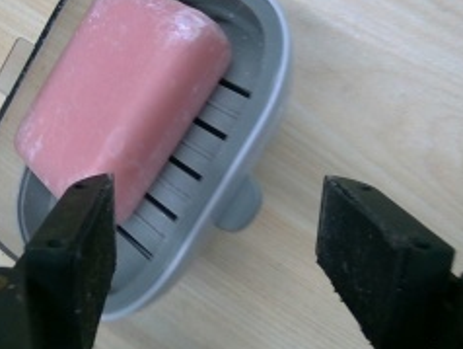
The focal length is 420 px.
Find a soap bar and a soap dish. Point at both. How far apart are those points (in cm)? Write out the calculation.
Soap bar: pixel (141, 65), depth ≈ 14.7 cm
Soap dish: pixel (205, 195), depth ≈ 15.3 cm
Difference in the image plane ≈ 5.1 cm
Depth difference = 15.3 − 14.7 = 0.6 cm
Distance = √(difference in the image plane² + depth difference²) = √(5.1² + 0.6²) = 5.1 cm
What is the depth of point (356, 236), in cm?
8.4
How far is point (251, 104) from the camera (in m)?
0.150
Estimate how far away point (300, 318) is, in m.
0.190
